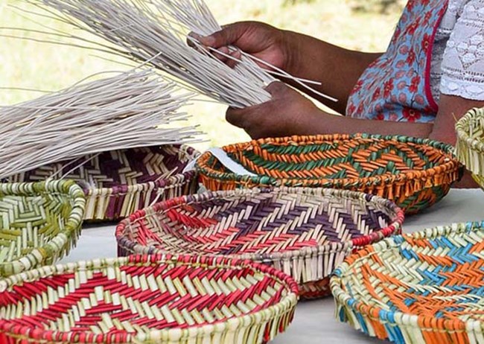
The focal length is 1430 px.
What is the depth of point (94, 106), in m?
1.649
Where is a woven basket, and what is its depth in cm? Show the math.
Position in the image: (266, 228)
Opposite edges: (116, 228), (400, 228)
Apparent size = 400 - 116 = 284 px
Real size: about 30.6 cm
Depth = focal length * real size / apparent size = 1430 * 30.6 / 284 = 154.1 cm
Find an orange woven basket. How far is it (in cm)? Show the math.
Position in the image: (341, 165)
Opposite edges: (198, 161), (459, 170)
Apparent size = sqrt((459 - 198)^2 + (170 - 161)^2) = 261 px
Real size: about 31.9 cm
Depth = focal length * real size / apparent size = 1430 * 31.9 / 261 = 174.8 cm
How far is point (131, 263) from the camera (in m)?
1.327
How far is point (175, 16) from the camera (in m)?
1.901
